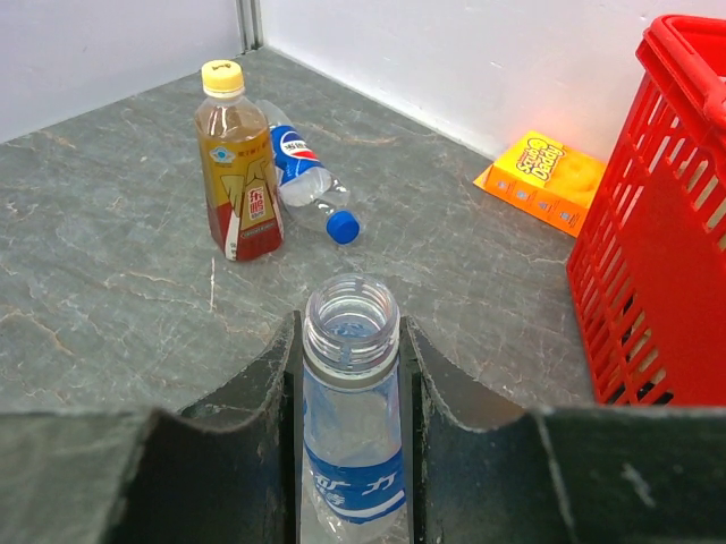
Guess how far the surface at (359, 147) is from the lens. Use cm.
around 59.6 cm

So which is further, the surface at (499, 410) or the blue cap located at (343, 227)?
the blue cap located at (343, 227)

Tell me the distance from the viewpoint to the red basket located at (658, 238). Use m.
around 0.293 m

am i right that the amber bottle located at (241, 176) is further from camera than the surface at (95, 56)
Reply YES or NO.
NO

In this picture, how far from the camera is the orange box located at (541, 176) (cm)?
around 51.5 cm

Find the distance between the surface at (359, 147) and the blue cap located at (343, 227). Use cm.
around 20.2 cm

